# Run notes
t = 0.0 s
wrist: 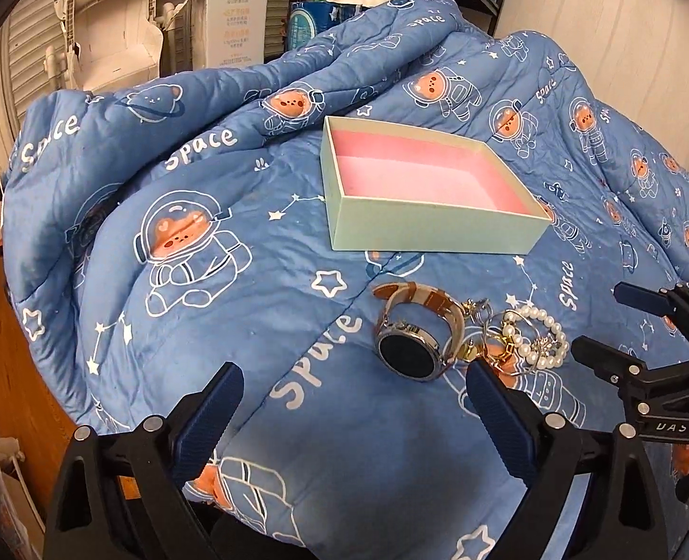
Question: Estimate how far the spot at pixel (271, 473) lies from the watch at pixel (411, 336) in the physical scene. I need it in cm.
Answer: 10.1 centimetres.

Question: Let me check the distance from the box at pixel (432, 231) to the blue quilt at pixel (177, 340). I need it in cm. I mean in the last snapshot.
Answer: 19.1 centimetres.

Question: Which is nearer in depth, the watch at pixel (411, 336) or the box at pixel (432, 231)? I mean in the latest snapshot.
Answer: The watch.

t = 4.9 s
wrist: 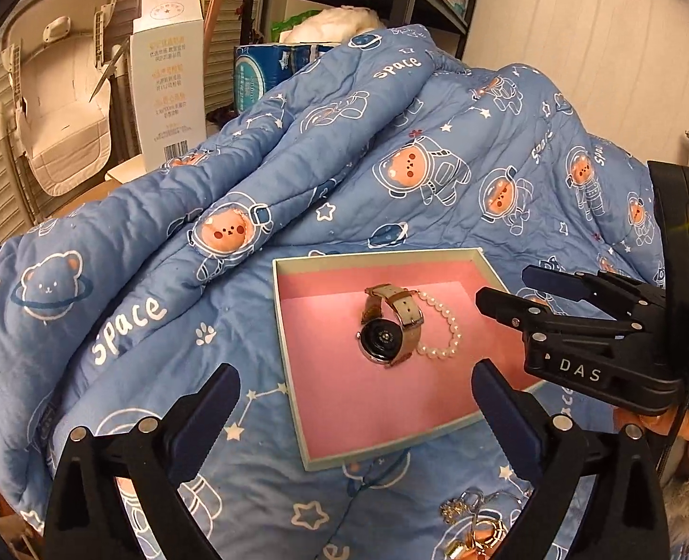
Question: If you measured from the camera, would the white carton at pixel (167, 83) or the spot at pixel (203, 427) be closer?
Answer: The spot at pixel (203, 427).

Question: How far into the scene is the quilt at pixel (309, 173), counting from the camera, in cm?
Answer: 26.3 centimetres.

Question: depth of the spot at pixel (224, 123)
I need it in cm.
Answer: 56.8 centimetres.

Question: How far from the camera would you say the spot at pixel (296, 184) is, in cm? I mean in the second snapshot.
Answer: 25.7 centimetres.

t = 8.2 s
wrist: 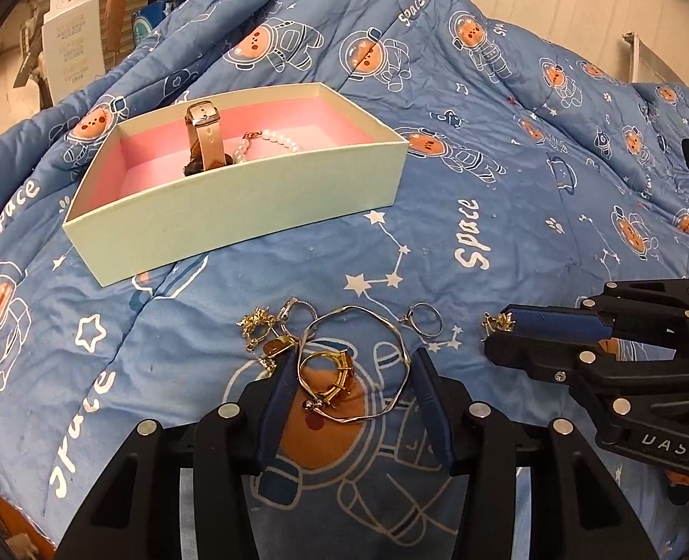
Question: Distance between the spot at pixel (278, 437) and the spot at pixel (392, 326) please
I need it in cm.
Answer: 7.5 centimetres.

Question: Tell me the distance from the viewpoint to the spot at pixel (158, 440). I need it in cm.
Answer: 6.0 centimetres.

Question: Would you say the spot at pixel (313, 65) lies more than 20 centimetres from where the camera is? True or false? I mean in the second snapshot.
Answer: True.

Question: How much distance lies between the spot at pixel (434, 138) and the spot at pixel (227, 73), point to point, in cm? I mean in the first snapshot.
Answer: 24.7 centimetres.

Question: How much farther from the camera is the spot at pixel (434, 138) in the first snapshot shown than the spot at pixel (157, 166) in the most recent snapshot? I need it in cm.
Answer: 9.2 centimetres.

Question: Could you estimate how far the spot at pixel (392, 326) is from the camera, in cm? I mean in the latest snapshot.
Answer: 13.6 centimetres.

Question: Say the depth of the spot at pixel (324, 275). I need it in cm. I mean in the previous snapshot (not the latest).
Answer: 24.7 centimetres.

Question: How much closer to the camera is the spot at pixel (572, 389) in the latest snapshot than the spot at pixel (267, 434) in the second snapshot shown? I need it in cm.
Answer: 8.8 centimetres.

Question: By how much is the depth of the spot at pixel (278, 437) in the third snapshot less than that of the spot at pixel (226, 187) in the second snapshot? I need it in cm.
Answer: 17.1 centimetres.

